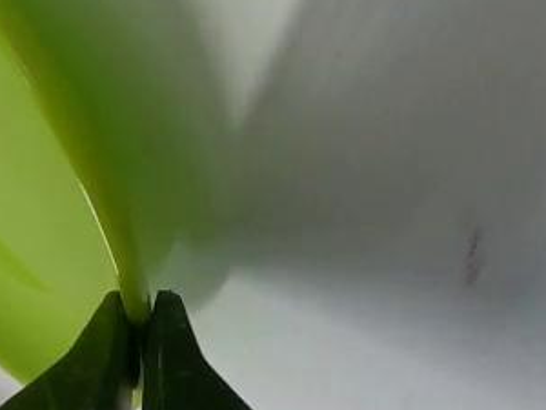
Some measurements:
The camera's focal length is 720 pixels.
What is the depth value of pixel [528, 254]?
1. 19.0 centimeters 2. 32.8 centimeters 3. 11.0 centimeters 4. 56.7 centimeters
3.
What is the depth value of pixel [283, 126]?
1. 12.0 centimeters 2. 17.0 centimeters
1.
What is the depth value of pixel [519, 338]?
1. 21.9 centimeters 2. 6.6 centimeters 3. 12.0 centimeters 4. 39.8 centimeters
3.
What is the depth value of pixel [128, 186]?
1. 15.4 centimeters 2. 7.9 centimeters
1.
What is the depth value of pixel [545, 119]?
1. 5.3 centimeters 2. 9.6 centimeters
2.
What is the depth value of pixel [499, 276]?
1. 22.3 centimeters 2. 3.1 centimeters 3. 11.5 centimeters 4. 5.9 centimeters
3.
